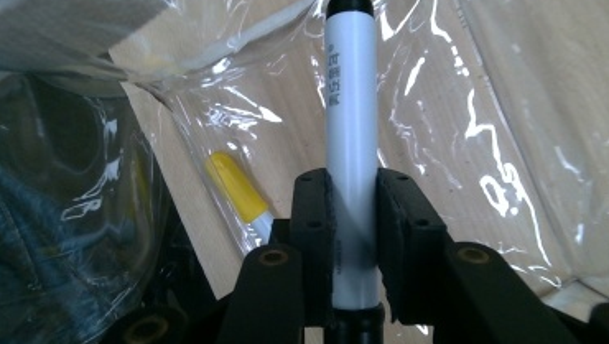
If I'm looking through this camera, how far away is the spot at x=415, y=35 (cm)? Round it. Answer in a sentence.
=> The spot at x=415, y=35 has a depth from the camera of 22 centimetres.
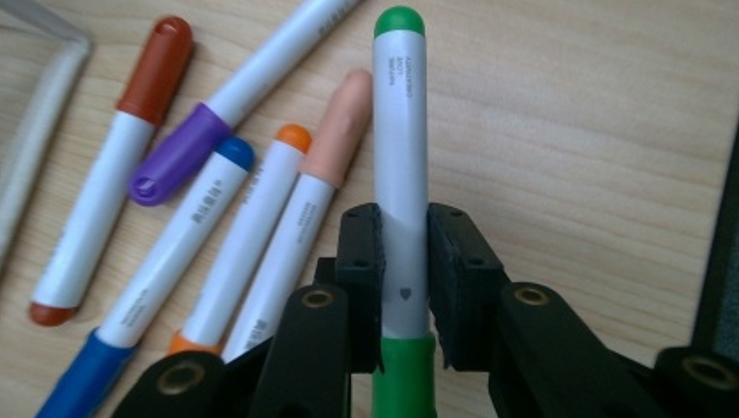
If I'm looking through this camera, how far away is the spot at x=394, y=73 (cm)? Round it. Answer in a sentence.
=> The spot at x=394, y=73 has a depth from the camera of 10 centimetres.
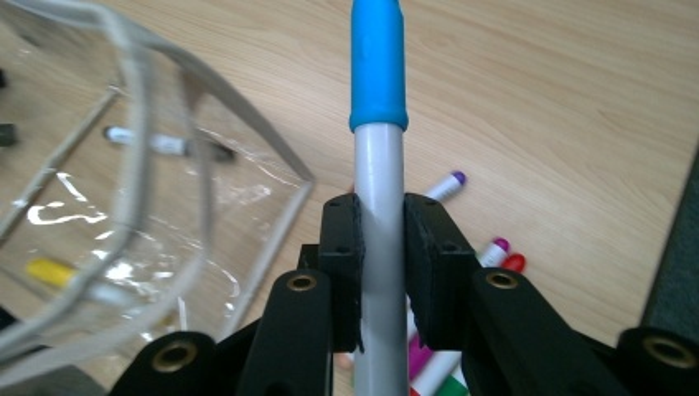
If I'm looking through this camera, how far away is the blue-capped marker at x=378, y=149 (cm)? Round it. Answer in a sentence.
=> The blue-capped marker at x=378, y=149 has a depth from the camera of 11 centimetres.
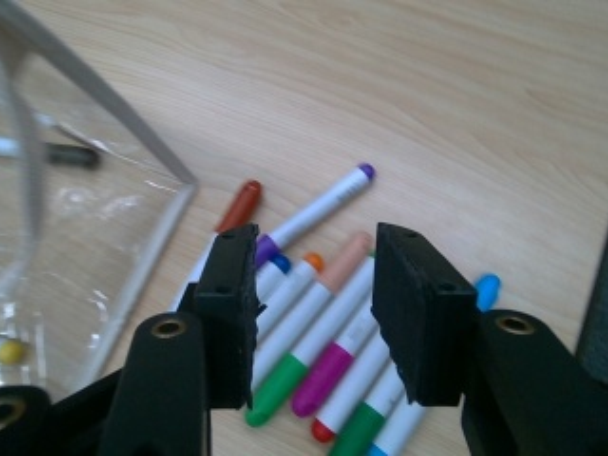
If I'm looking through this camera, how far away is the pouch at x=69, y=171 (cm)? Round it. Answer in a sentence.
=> The pouch at x=69, y=171 has a depth from the camera of 31 centimetres.
